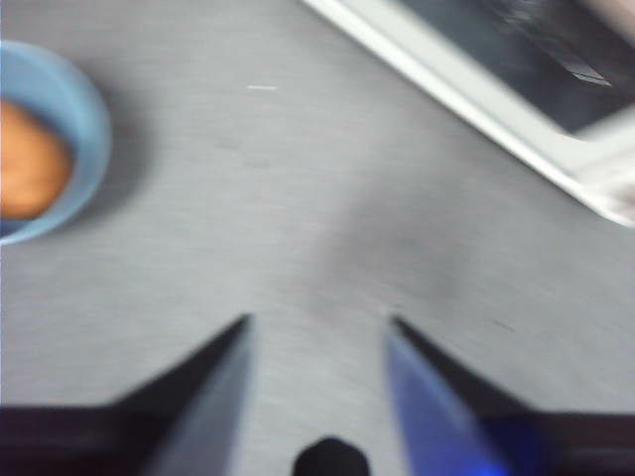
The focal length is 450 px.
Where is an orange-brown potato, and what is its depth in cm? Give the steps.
Location: (36, 161)
Edge pixels: (35, 120), (35, 216)
Size in pixels = 216 - 120 = 96 px
True size ≈ 5.7 cm
Depth = focal length * true size / size in pixels = 450 * 5.7 / 96 = 26.7 cm
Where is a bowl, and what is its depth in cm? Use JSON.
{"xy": [41, 81], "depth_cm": 27.1}
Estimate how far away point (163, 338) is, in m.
0.301
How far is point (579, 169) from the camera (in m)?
0.360
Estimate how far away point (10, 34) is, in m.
0.306
